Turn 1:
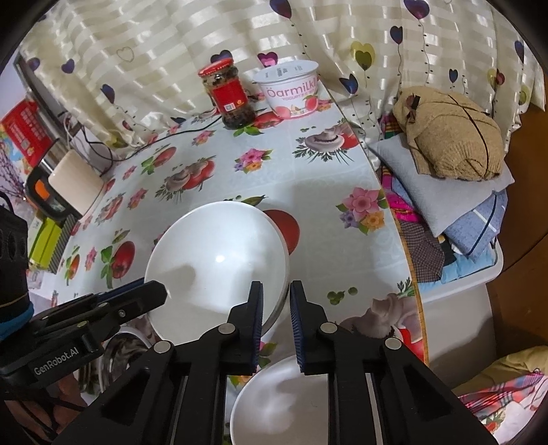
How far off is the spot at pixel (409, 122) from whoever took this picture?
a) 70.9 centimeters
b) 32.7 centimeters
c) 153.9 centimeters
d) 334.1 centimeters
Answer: b
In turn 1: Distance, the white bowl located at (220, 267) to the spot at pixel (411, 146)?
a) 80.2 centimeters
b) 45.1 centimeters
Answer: b
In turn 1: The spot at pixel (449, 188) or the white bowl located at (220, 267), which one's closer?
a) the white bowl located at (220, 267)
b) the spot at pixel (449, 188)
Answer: a
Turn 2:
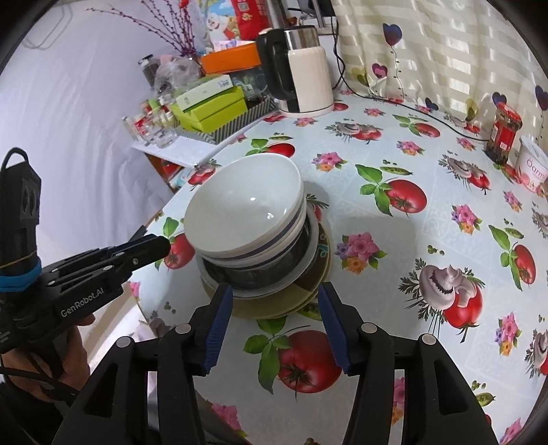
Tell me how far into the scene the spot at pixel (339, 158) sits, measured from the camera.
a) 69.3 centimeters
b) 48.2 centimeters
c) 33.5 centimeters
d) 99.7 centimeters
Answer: c
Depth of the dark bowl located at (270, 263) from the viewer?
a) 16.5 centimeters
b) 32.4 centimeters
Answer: a
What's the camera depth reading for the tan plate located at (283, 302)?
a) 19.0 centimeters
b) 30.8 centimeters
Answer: a
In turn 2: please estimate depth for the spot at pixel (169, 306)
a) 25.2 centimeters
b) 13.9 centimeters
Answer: a
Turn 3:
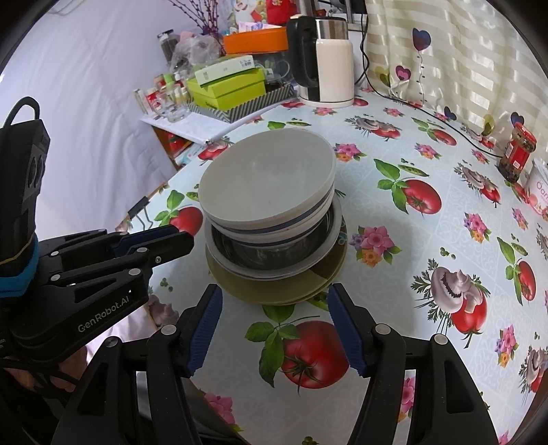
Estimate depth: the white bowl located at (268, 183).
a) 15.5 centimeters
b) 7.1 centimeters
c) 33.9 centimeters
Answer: a
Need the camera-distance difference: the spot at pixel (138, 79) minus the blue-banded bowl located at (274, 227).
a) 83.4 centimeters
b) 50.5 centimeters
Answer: b
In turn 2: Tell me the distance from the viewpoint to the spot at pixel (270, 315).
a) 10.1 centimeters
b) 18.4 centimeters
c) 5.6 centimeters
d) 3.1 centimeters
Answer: b
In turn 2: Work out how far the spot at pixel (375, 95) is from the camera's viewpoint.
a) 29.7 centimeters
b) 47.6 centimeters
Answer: b
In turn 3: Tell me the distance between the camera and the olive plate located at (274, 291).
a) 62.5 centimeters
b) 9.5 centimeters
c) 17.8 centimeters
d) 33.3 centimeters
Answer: c
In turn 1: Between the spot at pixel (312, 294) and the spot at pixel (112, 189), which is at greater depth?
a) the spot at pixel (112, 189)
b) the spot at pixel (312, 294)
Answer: a
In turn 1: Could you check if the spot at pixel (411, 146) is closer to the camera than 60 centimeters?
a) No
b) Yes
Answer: b
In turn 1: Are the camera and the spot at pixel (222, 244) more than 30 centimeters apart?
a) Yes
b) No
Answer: b
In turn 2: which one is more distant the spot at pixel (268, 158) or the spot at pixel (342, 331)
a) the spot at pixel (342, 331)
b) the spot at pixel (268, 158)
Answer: b
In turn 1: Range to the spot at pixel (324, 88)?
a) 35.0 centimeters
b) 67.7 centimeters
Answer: a
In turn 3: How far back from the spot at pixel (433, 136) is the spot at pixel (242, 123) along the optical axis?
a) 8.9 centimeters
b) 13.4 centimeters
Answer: b
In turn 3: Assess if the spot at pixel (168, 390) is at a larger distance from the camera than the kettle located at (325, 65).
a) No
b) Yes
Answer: a
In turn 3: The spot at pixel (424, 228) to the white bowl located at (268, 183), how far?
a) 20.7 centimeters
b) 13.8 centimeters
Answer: a
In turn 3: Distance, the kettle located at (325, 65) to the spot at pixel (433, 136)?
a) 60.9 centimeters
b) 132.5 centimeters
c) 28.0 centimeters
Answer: c
